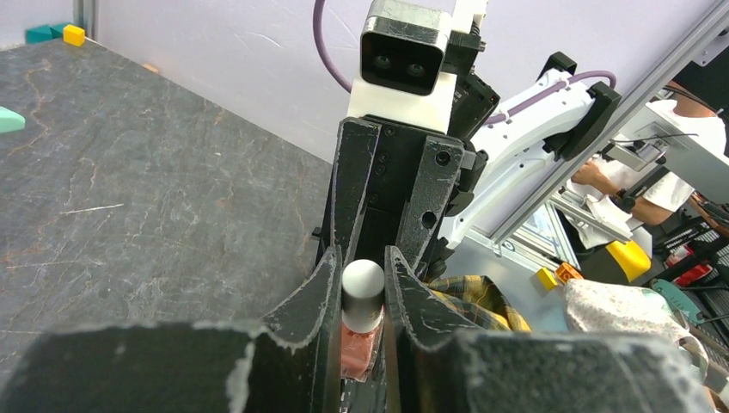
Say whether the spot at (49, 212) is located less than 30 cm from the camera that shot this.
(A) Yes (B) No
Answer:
B
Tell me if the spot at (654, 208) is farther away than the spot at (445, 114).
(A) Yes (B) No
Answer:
A
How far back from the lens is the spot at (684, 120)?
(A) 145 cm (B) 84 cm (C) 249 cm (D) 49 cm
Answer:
B
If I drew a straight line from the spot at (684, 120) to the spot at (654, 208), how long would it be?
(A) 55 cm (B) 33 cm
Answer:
A
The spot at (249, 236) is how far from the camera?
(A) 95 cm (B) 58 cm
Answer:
B
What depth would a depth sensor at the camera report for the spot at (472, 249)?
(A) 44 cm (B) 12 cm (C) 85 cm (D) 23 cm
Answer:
C
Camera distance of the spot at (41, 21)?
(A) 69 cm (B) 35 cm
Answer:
A
